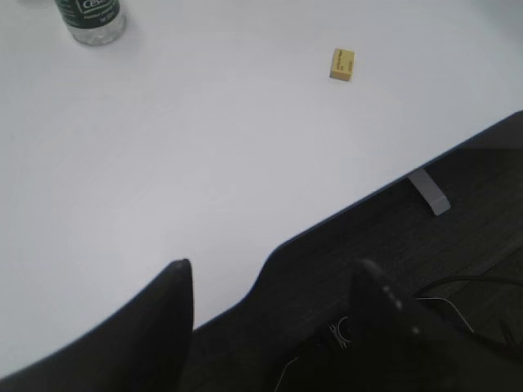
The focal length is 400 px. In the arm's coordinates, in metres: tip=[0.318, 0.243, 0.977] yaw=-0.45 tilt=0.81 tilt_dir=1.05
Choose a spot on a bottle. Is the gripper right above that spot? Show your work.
Bottle: at (95, 22)
Where the gripper would land: (233, 362)
Error right in the picture ≈ -0.155 m
Error up in the picture ≈ 0.285 m
Picture right, in the arm's axes = (cos(yaw), sin(yaw)) = (cos(-0.45), sin(-0.45)) = (0.900, -0.435)
Picture up, in the arm's axes = (-sin(yaw), cos(yaw)) = (0.435, 0.900)
Move = error right × picture right + error up × picture up = -0.155 × (0.900, -0.435) + 0.285 × (0.435, 0.900) = (-0.016, 0.324) m
Goal = tip + move = (0.318, 0.243) + (-0.016, 0.324) = (0.302, 0.567) m
Distance to move = √((-0.016)² + 0.324²) = 0.324 m
Lined up (within 0.02 m)? 0.324 ≥ 0.02, so no
